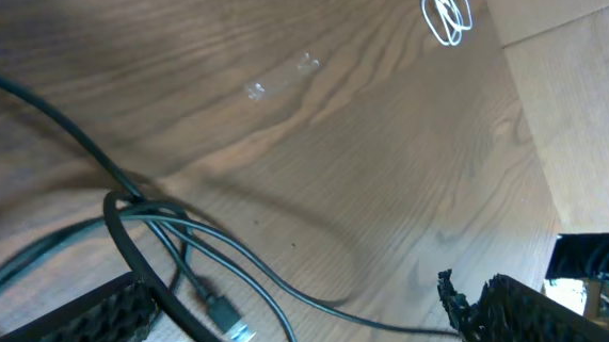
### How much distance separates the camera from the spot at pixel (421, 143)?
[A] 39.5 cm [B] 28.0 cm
A

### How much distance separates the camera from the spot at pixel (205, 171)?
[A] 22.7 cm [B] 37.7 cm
A

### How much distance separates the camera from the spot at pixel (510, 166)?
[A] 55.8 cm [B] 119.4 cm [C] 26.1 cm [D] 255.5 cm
A

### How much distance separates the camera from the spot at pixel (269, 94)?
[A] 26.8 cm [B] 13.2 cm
A

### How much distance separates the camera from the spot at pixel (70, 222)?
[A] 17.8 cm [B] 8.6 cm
A

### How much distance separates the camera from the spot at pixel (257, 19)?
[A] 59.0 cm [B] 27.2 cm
B

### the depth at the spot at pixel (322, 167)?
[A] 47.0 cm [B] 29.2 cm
B

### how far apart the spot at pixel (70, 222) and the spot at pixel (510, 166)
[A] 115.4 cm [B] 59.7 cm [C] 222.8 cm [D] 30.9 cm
B

